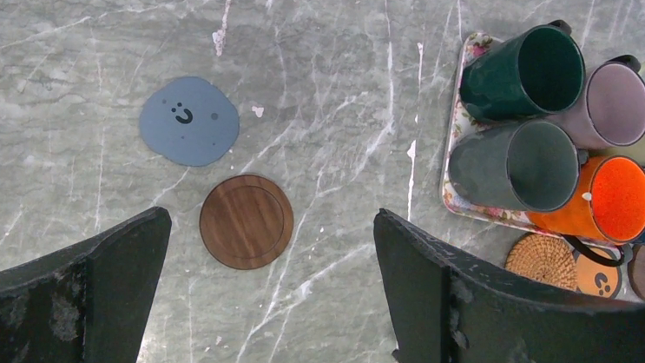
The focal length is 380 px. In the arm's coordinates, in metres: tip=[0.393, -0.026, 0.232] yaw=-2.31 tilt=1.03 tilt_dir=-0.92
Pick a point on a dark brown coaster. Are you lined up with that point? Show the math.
Dark brown coaster: at (246, 220)
Spot straight below the gripper: (214, 212)
Gap right in the picture ≈ 0.031 m
Gap up in the picture ≈ -0.007 m
Picture right, in the arm's axes = (cos(yaw), sin(yaw)) = (cos(-2.31), sin(-2.31)) = (-0.674, -0.739)
Picture up, in the arm's axes = (-sin(yaw), cos(yaw)) = (0.739, -0.674)
Move = gap right * picture right + gap up * picture up = 0.031 * (-0.674, -0.739) + (-0.007) * (0.739, -0.674) = (-0.026, -0.018) m
Target = tip + move = (0.393, -0.026) + (-0.026, -0.018) = (0.367, -0.044) m
Length of the move = sqrt((-0.026)^2 + (-0.018)^2) = 0.032 m
Lined up (within 0.02 m)? 0.032 >= 0.02, so no
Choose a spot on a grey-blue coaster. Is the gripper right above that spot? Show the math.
Grey-blue coaster: at (189, 117)
Spot straight below the gripper: (214, 212)
Gap right in the picture ≈ -0.026 m
Gap up in the picture ≈ 0.088 m
Picture right, in the arm's axes = (cos(yaw), sin(yaw)) = (cos(-2.31), sin(-2.31)) = (-0.674, -0.739)
Picture up, in the arm's axes = (-sin(yaw), cos(yaw)) = (0.739, -0.674)
Move = gap right * picture right + gap up * picture up = -0.026 * (-0.674, -0.739) + 0.088 * (0.739, -0.674) = (0.083, -0.040) m
Target = tip + move = (0.393, -0.026) + (0.083, -0.040) = (0.476, -0.066) m
Length of the move = sqrt(0.083^2 + (-0.040)^2) = 0.092 m
Lined up (within 0.02 m)? 0.092 >= 0.02, so no
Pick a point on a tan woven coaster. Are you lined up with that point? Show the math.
Tan woven coaster: at (539, 259)
Spot straight below the gripper: (214, 212)
Gap right in the picture ≈ 0.392 m
Gap up in the picture ≈ -0.053 m
Picture right, in the arm's axes = (cos(yaw), sin(yaw)) = (cos(-2.31), sin(-2.31)) = (-0.674, -0.739)
Picture up, in the arm's axes = (-sin(yaw), cos(yaw)) = (0.739, -0.674)
Move = gap right * picture right + gap up * picture up = 0.392 * (-0.674, -0.739) + (-0.053) * (0.739, -0.674) = (-0.303, -0.254) m
Target = tip + move = (0.393, -0.026) + (-0.303, -0.254) = (0.090, -0.280) m
Length of the move = sqrt((-0.303)^2 + (-0.254)^2) = 0.395 m
Lined up (within 0.02 m)? 0.395 >= 0.02, so no
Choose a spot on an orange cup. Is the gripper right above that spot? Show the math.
Orange cup: at (606, 213)
Spot straight below the gripper: (214, 212)
Gap right in the picture ≈ 0.389 m
Gap up in the picture ≈ 0.003 m
Picture right, in the arm's axes = (cos(yaw), sin(yaw)) = (cos(-2.31), sin(-2.31)) = (-0.674, -0.739)
Picture up, in the arm's axes = (-sin(yaw), cos(yaw)) = (0.739, -0.674)
Move = gap right * picture right + gap up * picture up = 0.389 * (-0.674, -0.739) + 0.003 * (0.739, -0.674) = (-0.260, -0.289) m
Target = tip + move = (0.393, -0.026) + (-0.260, -0.289) = (0.133, -0.315) m
Length of the move = sqrt((-0.260)^2 + (-0.289)^2) = 0.389 m
Lined up (within 0.02 m)? 0.389 >= 0.02, so no
